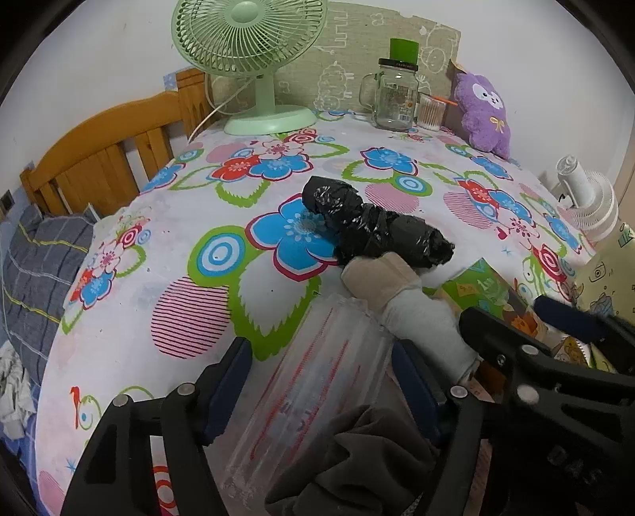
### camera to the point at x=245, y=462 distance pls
86 mm

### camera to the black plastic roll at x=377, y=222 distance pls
150 mm

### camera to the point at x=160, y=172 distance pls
273 mm

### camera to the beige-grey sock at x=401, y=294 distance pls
127 mm

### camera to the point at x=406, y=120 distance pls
360 mm

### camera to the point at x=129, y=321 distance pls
129 mm

